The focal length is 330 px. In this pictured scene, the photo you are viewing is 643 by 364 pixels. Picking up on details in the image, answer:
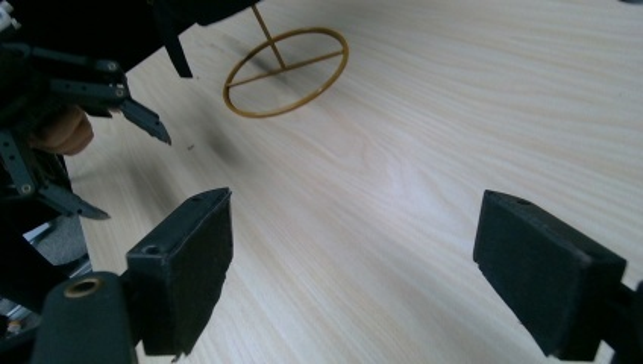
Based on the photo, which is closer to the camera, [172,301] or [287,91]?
[172,301]

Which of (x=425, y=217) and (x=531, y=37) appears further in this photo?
(x=531, y=37)

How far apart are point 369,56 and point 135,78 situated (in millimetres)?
389

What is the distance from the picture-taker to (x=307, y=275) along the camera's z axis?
0.756 feet

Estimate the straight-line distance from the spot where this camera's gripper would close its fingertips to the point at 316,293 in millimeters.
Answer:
127

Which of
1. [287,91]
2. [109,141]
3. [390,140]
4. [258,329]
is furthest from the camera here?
[109,141]

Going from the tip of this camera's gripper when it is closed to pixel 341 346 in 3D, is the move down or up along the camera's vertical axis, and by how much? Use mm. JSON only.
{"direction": "down", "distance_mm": 90}

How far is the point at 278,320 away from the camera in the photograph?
0.219 metres

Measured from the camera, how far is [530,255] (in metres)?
0.076

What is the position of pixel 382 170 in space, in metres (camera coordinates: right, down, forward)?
(0.049, -0.010, 0.259)

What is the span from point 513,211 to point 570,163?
0.175 meters

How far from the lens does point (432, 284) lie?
199 millimetres

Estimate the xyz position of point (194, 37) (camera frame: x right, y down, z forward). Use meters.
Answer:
(-0.204, -0.238, 0.533)

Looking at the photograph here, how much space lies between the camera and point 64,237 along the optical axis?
1.302 m

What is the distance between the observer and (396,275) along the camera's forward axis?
0.209 metres

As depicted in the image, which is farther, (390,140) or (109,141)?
(109,141)

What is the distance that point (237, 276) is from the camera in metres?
0.249

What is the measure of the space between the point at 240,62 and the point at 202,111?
88 mm

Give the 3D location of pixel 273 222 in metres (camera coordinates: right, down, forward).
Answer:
(-0.038, 0.032, 0.267)

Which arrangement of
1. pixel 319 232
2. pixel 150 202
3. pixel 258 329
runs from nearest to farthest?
1. pixel 258 329
2. pixel 319 232
3. pixel 150 202

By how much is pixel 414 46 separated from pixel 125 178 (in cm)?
34.8

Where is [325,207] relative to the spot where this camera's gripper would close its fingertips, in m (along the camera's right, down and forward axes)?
(-0.005, 0.011, 0.146)

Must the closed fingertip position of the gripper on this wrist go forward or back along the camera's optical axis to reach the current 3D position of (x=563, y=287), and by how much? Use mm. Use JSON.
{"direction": "back", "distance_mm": 46}

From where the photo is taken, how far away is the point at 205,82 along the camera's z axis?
1.434 ft

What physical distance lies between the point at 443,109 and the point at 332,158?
0.101m

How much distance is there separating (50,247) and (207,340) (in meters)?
1.461

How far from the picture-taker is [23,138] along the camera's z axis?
0.226 m
